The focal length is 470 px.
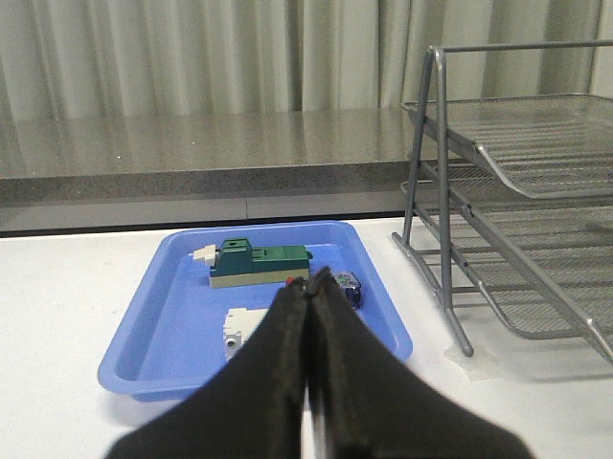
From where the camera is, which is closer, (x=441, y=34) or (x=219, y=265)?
(x=219, y=265)

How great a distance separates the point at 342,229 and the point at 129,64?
0.86 meters

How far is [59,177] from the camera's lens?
0.71 metres

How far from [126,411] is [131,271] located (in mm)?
261

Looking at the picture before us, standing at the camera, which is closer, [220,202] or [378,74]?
[220,202]

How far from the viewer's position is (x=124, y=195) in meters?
0.73

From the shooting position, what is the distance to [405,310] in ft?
1.67

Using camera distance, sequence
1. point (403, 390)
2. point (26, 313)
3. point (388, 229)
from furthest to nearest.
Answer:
1. point (388, 229)
2. point (26, 313)
3. point (403, 390)

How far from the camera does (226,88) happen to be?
4.141ft

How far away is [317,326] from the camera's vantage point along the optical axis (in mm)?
100

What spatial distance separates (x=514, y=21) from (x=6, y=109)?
53.17 inches

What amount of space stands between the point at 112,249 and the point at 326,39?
82.7cm

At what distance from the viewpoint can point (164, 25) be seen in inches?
47.09

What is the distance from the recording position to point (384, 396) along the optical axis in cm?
6.8

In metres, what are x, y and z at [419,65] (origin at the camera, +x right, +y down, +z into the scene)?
(0.298, -0.382, 1.258)

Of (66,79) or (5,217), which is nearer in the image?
(5,217)

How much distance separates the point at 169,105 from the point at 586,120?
3.282 ft

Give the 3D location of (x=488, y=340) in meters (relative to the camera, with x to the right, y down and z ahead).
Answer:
(0.173, 0.127, 0.453)

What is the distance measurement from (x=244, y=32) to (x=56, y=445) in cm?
106.9

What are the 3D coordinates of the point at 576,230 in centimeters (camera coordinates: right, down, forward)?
(36.3, 3.1, 63.9)

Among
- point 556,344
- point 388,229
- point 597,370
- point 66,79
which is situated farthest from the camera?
point 66,79

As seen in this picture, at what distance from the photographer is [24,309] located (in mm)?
539

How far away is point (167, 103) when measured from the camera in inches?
50.46
